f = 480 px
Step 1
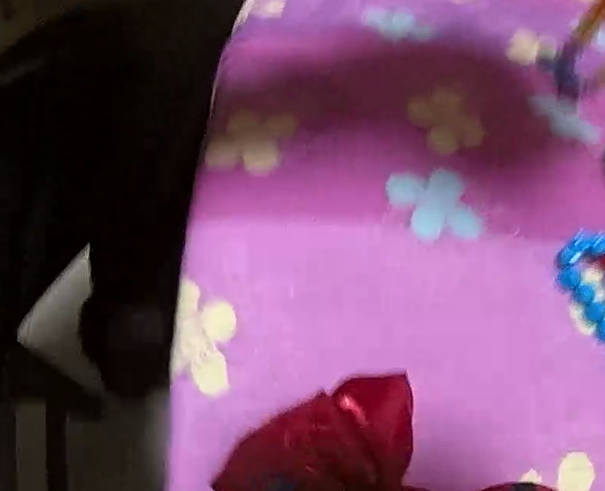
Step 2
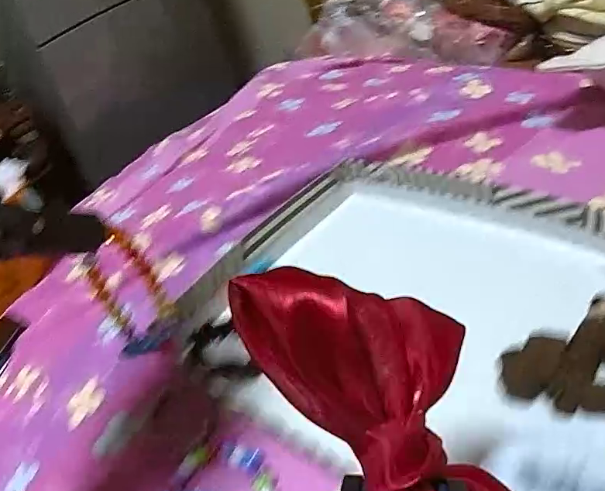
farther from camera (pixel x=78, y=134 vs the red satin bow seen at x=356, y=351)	Pixel x=78, y=134
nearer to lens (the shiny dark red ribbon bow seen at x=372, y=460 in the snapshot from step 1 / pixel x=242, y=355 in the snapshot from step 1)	The shiny dark red ribbon bow seen at x=372, y=460 in the snapshot from step 1
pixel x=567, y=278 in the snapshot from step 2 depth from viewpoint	0.28 meters
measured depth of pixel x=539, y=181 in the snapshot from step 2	0.38 meters
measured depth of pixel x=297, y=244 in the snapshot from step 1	0.19 meters
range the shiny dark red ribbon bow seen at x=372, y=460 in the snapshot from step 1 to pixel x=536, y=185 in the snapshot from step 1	0.15 meters
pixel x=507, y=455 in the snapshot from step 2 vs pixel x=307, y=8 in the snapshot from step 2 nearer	Pixel x=507, y=455 in the snapshot from step 2
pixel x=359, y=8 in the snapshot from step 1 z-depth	0.27 meters
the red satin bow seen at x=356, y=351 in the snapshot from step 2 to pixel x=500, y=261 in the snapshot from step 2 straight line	0.22 meters
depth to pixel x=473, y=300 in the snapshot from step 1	0.18 meters
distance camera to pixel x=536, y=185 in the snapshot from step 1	0.21 meters
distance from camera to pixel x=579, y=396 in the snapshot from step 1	0.16 meters
